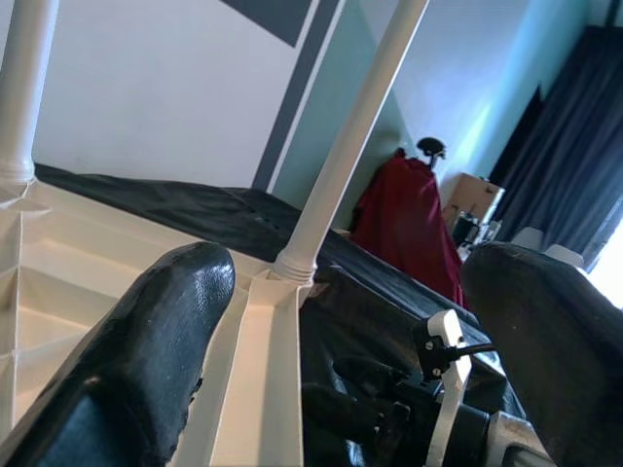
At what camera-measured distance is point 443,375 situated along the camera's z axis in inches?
11.18

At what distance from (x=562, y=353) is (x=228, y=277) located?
7.4 cm

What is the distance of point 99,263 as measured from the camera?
1.189ft

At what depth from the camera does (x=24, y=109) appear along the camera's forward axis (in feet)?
1.369

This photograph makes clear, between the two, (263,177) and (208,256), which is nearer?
(208,256)

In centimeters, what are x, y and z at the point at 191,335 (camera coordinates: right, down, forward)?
(-2.4, 2.0, 7.6)

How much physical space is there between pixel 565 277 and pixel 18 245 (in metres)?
0.390

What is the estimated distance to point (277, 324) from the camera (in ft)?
1.223

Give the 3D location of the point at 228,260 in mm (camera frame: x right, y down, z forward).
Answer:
(-22, 7, 101)

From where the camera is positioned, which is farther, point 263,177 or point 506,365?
point 263,177

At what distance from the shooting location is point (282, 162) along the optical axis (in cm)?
106.3

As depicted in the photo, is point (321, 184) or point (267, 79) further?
point (267, 79)

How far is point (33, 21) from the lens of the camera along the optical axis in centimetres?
40.4

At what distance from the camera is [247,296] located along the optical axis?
37.9cm

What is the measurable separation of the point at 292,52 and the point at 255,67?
127 millimetres

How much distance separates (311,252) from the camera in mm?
434

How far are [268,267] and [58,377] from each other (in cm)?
36.4
